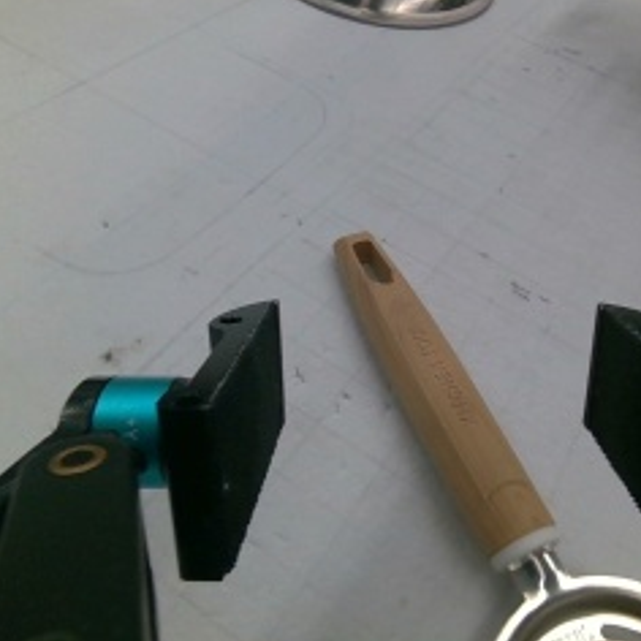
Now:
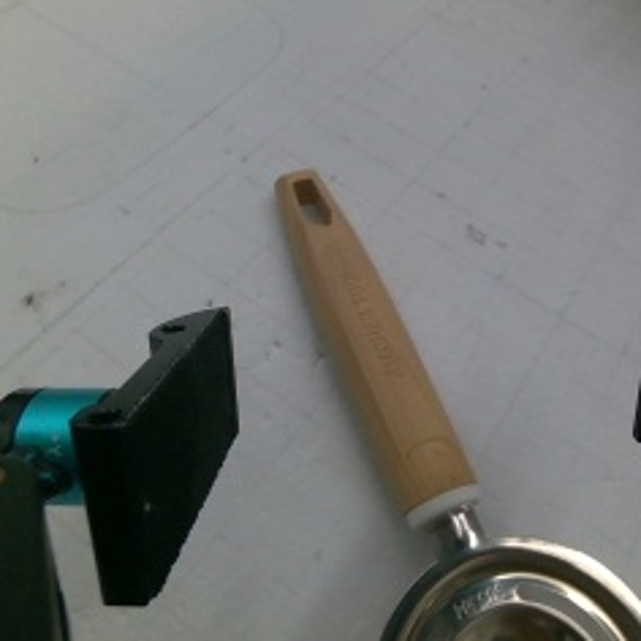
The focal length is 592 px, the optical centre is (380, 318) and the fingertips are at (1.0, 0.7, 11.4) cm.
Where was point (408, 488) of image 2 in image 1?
[493, 530]
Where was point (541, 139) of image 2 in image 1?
[570, 203]
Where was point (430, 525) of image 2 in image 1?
[515, 567]
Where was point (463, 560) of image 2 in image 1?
[554, 600]
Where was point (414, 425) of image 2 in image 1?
[492, 469]
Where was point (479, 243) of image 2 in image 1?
[524, 298]
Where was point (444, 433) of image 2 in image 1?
[519, 476]
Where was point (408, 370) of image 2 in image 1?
[481, 418]
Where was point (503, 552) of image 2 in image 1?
[590, 591]
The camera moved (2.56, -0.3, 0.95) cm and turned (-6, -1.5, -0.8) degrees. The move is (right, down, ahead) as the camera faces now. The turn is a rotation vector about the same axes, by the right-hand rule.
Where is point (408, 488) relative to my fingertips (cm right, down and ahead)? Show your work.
In image 1: (493, 530)
Lens distortion: small
With the camera's turn undone = (493, 530) rotated by (6, 1.5, 0.8) degrees = (503, 465)
Shift in x = 503 - 408 = 95 px
Pixels from centre = 503 - 380 = 123 px
Depth = (focal length * move right - pixels from centre * move ahead) / shift = (592 * 2.56 - 123 * 0.95) / 95 = (1515.52 - 116.85) / 95 = 1398.67 / 95 = 14.7 cm
Right of the camera = (x - centre x) * depth / focal length = (408 - 380) * 14.7 / 592 = 0.7 cm
Down from the camera = (y - centre y) * depth / focal length = (488 - 318) * 14.7 / 592 = 4.2 cm
From the fingertips = (right, down, depth) - fingertips = (0.7, 4.2, 14.7) - (1.0, 0.7, 11.4) = (-0.3, 3.5, 3.3) cm
Between the fingers? no
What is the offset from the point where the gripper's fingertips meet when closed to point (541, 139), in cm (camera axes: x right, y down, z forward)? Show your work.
In image 1: (570, 203)
Lens distortion: small
With the camera's turn undone = (570, 203) rotated by (6, 1.5, 0.8) degrees = (595, 139)
Shift in x = 595 - 541 = 54 px
Pixels from centre = 595 - 380 = 215 px
Depth = (focal length * move right - pixels from centre * move ahead) / shift = (592 * 2.56 - 215 * 0.95) / 54 = (1515.52 - 204.25) / 54 = 1311.27 / 54 = 24.3 cm
Right of the camera = (x - centre x) * depth / focal length = (541 - 380) * 24.3 / 592 = 6.6 cm
Down from the camera = (y - centre y) * depth / focal length = (139 - 318) * 24.3 / 592 = -7.3 cm
From the fingertips = (right, down, depth) - fingertips = (6.6, -7.3, 24.3) - (1.0, 0.7, 11.4) = (5.6, -8.0, 12.9) cm
Between the fingers? no
